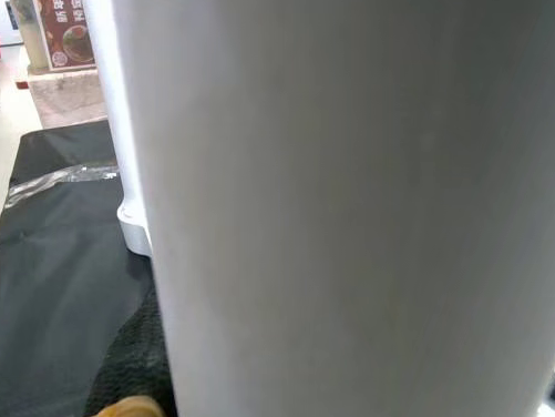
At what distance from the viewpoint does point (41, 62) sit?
1.140 meters

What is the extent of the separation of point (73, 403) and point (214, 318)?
9.49 inches

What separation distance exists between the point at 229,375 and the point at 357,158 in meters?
0.035

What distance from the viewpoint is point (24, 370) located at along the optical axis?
0.270 metres

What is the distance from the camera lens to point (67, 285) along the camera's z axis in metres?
0.339

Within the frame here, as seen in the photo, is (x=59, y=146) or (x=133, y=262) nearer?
(x=133, y=262)

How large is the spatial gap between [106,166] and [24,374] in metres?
0.308

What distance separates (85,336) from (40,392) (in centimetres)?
4.4

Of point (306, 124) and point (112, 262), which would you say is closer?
point (306, 124)

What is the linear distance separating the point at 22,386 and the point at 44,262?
12.9 cm

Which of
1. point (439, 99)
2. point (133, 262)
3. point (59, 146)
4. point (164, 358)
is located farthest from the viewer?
point (59, 146)

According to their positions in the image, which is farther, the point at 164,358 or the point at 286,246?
the point at 164,358

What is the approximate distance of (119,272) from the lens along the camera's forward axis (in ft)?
1.158

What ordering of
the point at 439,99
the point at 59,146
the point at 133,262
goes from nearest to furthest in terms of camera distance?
the point at 439,99 < the point at 133,262 < the point at 59,146

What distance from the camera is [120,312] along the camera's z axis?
313mm

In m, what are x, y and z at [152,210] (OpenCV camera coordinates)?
(-0.016, 0.000, 0.058)

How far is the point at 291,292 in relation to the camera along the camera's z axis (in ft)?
0.173

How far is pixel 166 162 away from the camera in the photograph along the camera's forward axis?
0.052 meters

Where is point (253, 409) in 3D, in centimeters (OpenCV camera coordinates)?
(-0.3, 2.8, 6.2)

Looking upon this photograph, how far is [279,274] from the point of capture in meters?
0.052

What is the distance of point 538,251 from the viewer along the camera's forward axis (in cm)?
5.1

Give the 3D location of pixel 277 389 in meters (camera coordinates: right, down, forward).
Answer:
(0.000, 0.024, 0.060)

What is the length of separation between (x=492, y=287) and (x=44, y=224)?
17.29 inches
